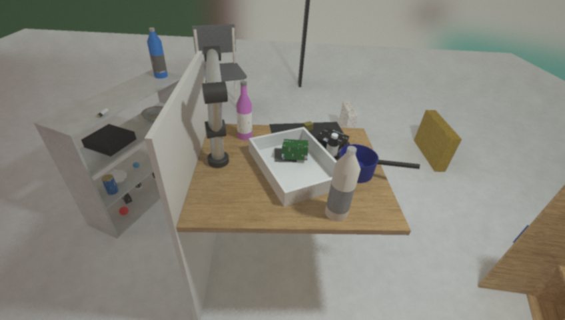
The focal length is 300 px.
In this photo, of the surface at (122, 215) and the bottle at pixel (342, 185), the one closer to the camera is the bottle at pixel (342, 185).
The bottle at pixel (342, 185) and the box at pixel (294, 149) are 0.4 m apart.
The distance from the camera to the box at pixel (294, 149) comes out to 1.4 m.
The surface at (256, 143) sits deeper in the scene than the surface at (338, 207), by 0.3 m.
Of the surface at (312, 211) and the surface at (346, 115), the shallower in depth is the surface at (312, 211).
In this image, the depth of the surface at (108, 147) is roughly 1.7 m.
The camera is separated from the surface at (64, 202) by 2.1 m.
